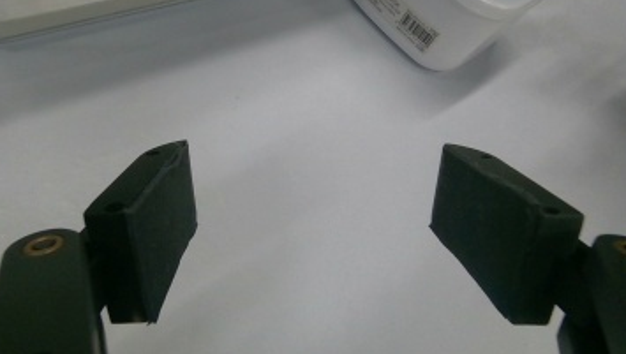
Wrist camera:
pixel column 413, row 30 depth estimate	252 millimetres
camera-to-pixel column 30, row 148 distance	164 millimetres
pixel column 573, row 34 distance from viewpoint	364 millimetres
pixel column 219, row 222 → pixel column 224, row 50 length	108 millimetres
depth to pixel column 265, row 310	168 millimetres
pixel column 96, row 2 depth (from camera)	194 millimetres
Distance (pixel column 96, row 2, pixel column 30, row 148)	86 millimetres
